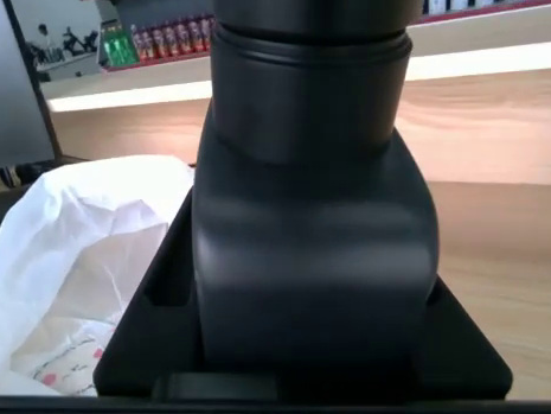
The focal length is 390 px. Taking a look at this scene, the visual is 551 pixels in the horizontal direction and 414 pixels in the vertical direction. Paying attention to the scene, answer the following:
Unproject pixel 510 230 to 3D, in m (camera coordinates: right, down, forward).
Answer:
(0.246, 0.025, 0.424)

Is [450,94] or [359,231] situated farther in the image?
[450,94]

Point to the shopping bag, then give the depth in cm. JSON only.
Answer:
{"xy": [52, 275], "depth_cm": 39.8}

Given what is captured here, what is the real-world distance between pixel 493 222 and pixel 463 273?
73mm

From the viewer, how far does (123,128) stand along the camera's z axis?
58.8cm

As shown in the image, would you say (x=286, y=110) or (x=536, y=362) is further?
(x=536, y=362)

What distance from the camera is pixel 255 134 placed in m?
0.07

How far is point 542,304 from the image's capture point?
0.36 metres

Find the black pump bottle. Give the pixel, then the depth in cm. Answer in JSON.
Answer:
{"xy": [307, 204], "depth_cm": 6.2}

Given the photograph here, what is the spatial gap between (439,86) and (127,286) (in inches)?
15.69

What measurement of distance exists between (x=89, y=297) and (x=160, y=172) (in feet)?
0.56

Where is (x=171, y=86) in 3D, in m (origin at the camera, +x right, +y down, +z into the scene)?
(-0.112, -0.130, 0.412)

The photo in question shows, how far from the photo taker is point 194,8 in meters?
1.98

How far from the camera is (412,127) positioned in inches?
17.71

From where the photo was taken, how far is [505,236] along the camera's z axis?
0.43m

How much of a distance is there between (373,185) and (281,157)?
1.6cm

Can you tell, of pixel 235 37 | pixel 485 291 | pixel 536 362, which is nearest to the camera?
pixel 235 37

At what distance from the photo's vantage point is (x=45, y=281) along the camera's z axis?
0.39 meters

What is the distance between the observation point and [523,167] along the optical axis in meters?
0.43
